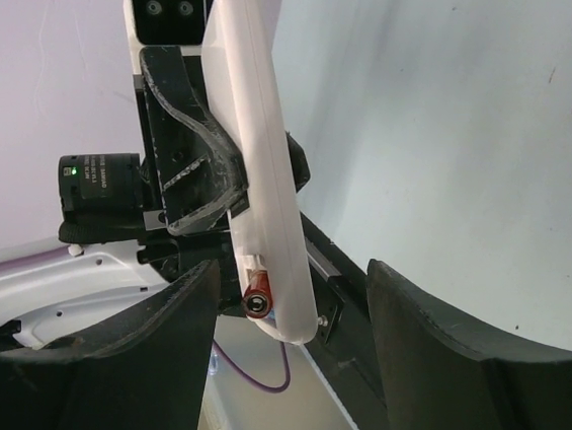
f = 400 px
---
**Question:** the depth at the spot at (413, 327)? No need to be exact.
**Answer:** about 0.09 m

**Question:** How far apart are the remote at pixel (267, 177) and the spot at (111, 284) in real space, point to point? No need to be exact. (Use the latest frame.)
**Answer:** about 0.27 m

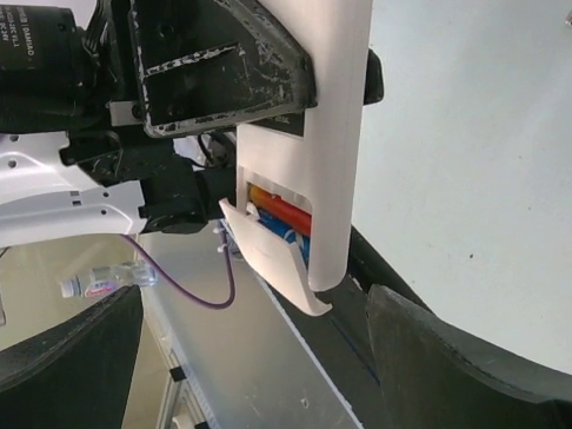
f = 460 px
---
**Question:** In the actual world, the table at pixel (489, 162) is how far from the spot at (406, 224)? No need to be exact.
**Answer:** about 0.09 m

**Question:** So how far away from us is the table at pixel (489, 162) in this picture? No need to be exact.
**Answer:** about 0.32 m

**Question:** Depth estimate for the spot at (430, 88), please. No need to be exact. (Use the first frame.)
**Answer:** about 0.37 m

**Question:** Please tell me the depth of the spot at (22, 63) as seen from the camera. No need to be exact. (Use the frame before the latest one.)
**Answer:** about 0.57 m

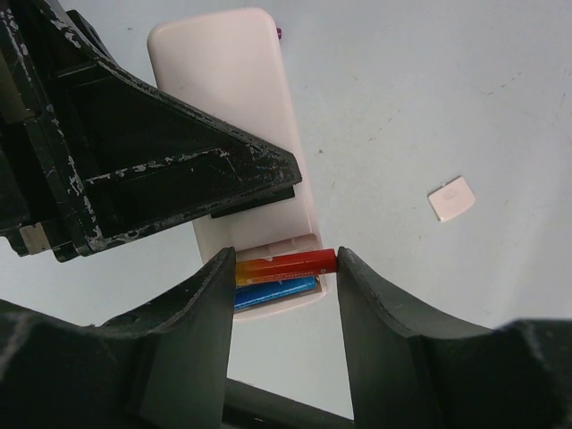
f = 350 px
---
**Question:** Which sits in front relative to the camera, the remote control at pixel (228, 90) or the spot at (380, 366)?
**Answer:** the spot at (380, 366)

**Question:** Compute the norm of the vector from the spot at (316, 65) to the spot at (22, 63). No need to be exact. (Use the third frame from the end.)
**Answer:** about 0.42 m

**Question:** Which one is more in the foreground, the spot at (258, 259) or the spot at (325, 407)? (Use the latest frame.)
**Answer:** the spot at (258, 259)

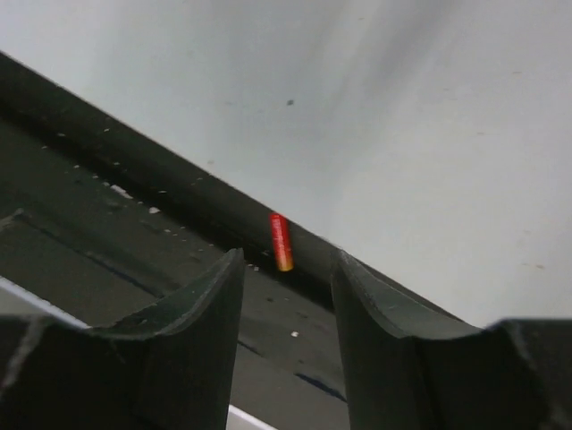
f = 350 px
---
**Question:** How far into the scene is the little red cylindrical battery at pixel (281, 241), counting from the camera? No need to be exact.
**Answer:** about 0.23 m

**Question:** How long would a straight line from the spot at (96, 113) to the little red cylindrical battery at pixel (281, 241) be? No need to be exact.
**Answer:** about 0.14 m

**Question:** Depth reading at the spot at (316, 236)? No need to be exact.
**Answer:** about 0.23 m

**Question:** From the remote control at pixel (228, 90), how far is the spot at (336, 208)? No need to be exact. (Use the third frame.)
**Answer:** about 0.24 m

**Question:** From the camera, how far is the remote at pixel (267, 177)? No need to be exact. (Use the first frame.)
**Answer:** about 0.14 m

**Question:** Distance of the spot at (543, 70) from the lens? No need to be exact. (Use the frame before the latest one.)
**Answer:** about 0.40 m

